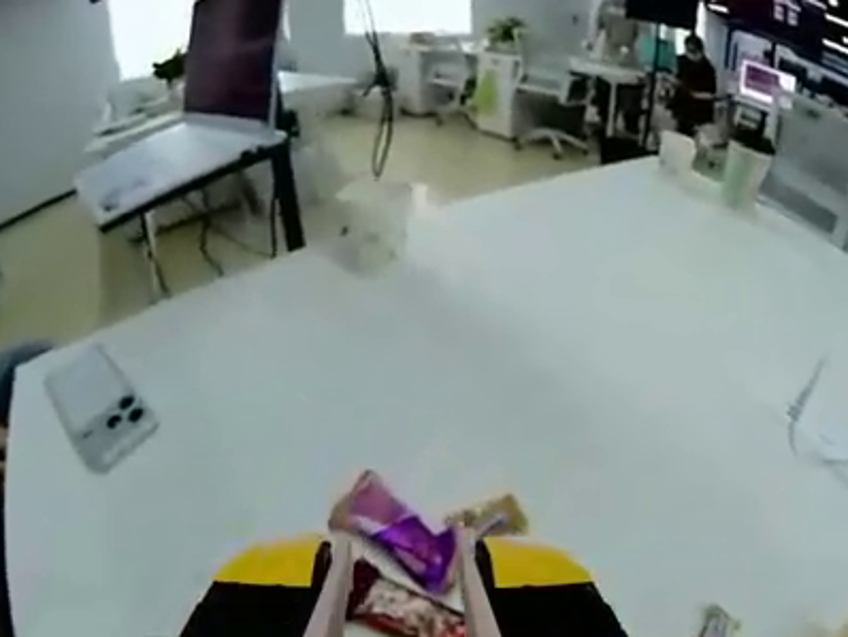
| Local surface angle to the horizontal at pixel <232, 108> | 76° |
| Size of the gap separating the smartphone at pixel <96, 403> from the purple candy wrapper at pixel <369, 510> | 15.2 cm |
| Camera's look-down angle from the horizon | 38° |
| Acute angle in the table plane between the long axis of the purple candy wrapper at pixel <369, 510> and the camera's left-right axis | 42° |
